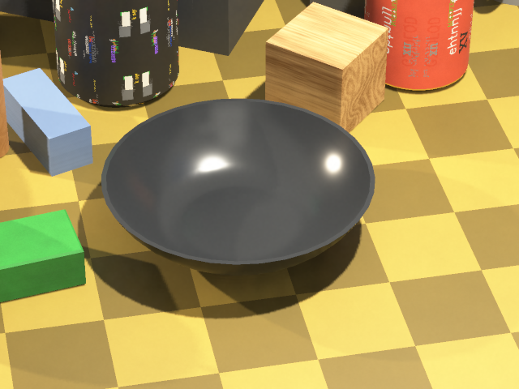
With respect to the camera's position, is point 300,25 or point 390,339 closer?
point 390,339

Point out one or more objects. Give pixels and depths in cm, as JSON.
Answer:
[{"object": "bowl", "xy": [238, 185], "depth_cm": 118.1}, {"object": "block", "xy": [47, 122], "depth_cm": 118.9}]

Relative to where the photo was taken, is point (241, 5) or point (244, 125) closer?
point (244, 125)

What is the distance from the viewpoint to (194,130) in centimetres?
119.0

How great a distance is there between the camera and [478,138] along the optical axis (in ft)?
4.036

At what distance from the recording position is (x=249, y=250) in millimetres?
1130

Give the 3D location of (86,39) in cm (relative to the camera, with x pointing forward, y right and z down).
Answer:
(121.8, -11.4, -10.2)

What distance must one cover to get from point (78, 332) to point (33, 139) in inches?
6.98

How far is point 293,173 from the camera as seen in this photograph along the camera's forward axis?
3.877 feet

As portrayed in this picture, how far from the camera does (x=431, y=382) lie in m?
1.044

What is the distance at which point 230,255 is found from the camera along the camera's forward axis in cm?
112.5

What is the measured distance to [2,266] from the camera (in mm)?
1080

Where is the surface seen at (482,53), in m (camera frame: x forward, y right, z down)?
(1.310, 0.158, -0.100)

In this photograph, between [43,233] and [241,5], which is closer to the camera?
[43,233]

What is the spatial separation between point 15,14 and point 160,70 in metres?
0.158

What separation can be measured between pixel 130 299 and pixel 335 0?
343 mm

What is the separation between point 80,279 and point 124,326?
0.045m

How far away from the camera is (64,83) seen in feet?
4.130
